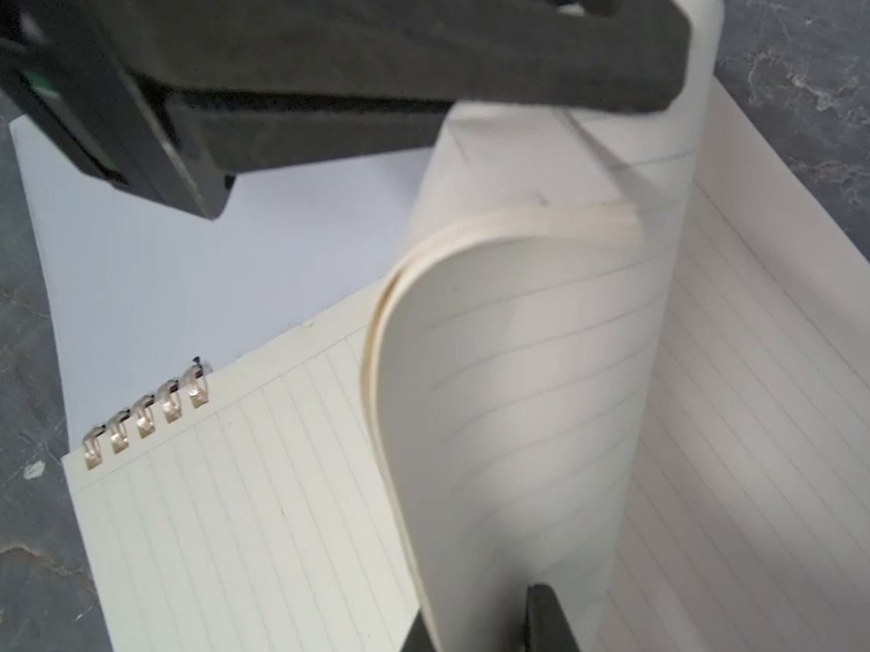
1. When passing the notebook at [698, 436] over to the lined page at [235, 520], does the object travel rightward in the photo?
no
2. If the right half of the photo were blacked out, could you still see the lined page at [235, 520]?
yes
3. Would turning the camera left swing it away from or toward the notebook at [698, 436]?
away from
